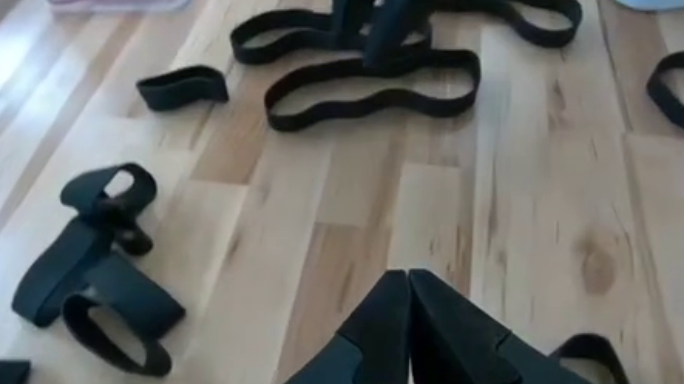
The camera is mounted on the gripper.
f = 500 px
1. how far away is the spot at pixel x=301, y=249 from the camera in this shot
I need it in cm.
27.3 cm.
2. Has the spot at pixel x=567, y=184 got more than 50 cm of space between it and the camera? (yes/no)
No.
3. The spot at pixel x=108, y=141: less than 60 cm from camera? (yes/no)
Yes.
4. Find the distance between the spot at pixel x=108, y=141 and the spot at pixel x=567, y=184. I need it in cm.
28.7 cm.
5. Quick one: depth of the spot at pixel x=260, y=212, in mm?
289 mm.
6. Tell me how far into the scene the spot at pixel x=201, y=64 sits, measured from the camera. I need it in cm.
37.1 cm.
